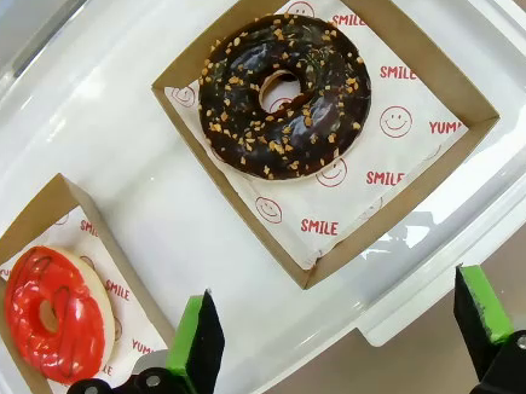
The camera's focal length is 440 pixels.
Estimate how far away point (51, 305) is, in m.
0.232
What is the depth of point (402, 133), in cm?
23.9
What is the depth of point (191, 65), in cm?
24.0
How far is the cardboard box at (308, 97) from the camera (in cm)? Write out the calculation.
Real span ≈ 14.9 cm
Edge pixels: (230, 9), (409, 211)
Apparent span = √((409 - 230)² + (211 - 9)²) = 270 px
Depth = focal length · real span / apparent span = 440 · 14.9 / 270 = 24.3 cm
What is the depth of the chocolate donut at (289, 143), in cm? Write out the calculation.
Real span ≈ 8.9 cm
Edge pixels: (202, 123), (365, 69)
Apparent span = √((365 - 202)² + (123 - 69)²) = 172 px
Depth = focal length · real span / apparent span = 440 · 8.9 / 172 = 22.8 cm
